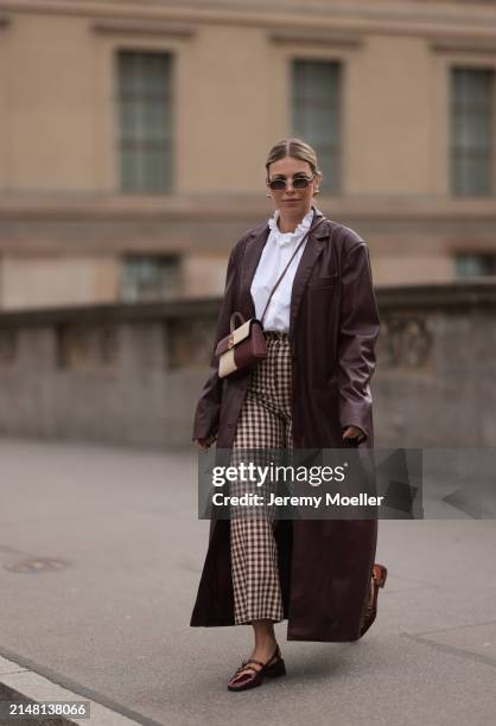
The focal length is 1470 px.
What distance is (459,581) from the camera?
22.5 feet

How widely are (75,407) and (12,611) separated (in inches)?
348

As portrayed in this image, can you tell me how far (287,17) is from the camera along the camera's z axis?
2923 centimetres

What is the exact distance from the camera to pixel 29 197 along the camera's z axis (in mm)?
27531

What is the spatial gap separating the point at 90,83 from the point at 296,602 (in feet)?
77.8

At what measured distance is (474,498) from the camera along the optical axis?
30.5 feet

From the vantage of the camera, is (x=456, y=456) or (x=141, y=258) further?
(x=141, y=258)

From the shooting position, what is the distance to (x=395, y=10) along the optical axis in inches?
1186

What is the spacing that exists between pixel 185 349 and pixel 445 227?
17650 mm

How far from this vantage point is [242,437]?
17.2 ft

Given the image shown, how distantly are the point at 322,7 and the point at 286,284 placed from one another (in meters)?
25.2

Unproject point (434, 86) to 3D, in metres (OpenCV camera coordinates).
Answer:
(3.88, -5.74, 30.50)

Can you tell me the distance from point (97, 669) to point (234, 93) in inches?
958

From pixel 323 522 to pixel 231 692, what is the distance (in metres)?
0.67

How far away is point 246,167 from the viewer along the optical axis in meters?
29.1

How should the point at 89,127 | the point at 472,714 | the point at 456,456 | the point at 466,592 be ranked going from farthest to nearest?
the point at 89,127 → the point at 456,456 → the point at 466,592 → the point at 472,714

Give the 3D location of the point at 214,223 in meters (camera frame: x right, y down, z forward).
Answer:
(-0.66, -2.73, 28.83)

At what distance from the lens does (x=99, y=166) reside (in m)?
28.1

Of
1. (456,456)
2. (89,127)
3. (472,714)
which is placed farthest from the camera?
(89,127)

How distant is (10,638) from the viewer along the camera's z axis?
5918mm

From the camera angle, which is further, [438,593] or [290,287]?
[438,593]

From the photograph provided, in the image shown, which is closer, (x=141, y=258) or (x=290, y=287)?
(x=290, y=287)

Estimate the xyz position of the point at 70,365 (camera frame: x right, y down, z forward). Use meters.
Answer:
(-1.87, 0.03, 15.52)
